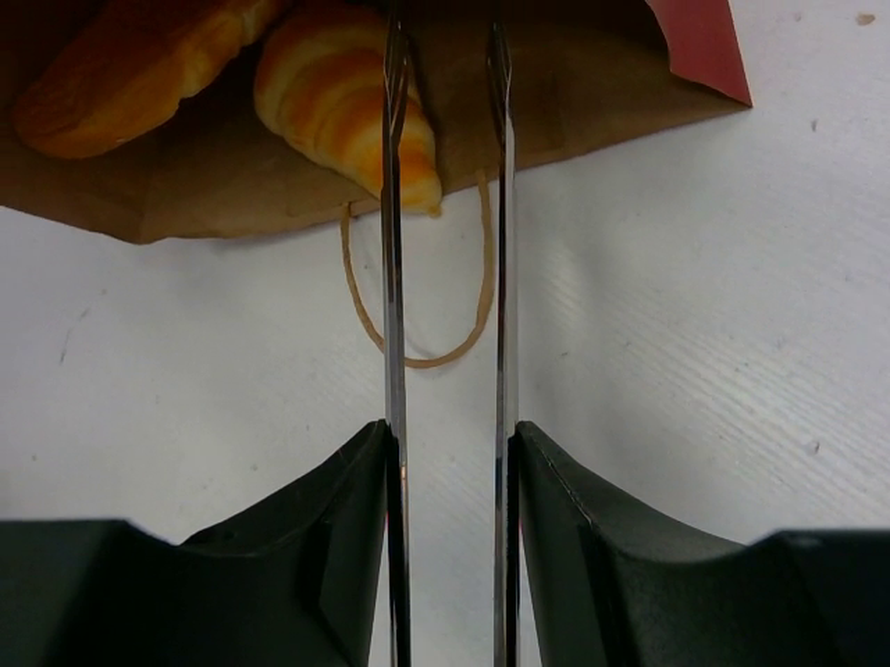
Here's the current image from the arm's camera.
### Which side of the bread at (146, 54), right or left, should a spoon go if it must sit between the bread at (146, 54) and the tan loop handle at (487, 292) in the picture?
right

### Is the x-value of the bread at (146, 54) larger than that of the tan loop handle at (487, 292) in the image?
no

